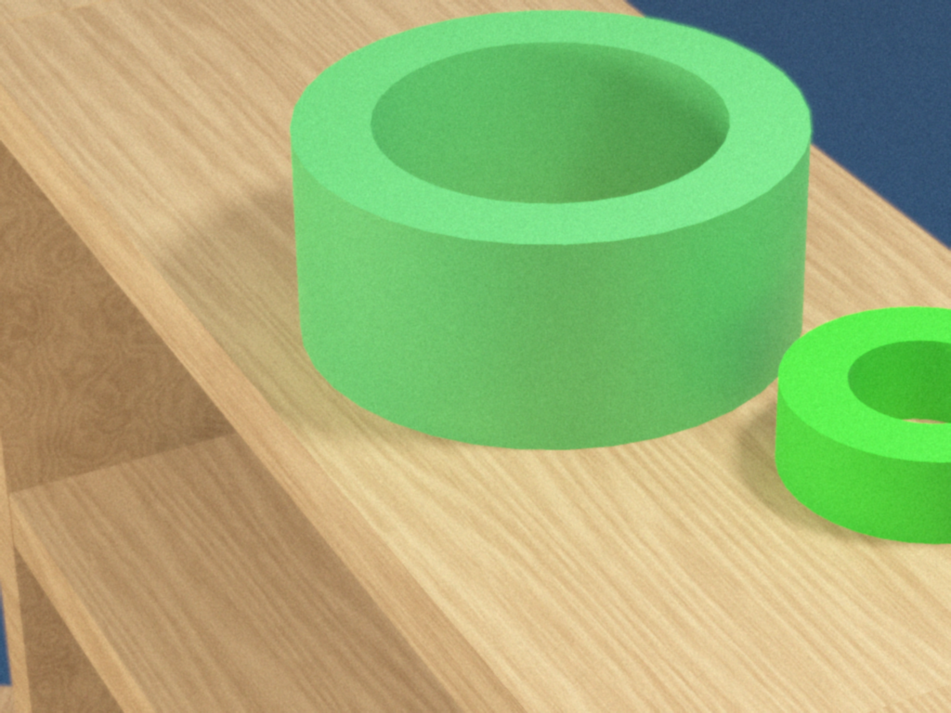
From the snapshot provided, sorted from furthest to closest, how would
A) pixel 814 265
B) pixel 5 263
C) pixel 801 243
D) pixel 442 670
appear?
pixel 5 263 > pixel 814 265 > pixel 801 243 > pixel 442 670

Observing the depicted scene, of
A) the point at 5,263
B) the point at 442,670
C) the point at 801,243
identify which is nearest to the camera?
the point at 442,670

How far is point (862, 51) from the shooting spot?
3.156 metres

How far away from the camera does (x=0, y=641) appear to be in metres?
2.315

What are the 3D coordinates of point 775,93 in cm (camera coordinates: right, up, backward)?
(6.4, 5.6, -66.9)

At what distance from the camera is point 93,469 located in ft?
2.949

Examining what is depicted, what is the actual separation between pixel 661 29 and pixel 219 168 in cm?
11.8

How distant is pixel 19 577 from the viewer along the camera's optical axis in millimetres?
905

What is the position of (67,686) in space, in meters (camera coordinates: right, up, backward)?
(-0.122, -0.098, -0.931)

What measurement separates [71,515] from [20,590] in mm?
41

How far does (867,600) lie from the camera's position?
1.941 ft

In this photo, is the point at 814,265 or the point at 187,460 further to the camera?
the point at 187,460

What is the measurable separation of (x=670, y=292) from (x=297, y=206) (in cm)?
8.5

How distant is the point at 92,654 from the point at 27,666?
8.0 cm

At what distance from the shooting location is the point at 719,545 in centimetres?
60.8

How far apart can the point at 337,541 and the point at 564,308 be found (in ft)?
0.222

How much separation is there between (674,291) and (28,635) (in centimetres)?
35.0

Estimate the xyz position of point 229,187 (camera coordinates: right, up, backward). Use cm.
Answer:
(-5.8, 4.0, -73.9)

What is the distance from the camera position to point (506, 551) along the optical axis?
607mm

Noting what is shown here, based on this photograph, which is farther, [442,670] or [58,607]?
[58,607]

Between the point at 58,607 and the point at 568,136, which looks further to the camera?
the point at 58,607

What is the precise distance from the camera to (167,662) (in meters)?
0.819

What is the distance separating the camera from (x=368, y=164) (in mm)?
644
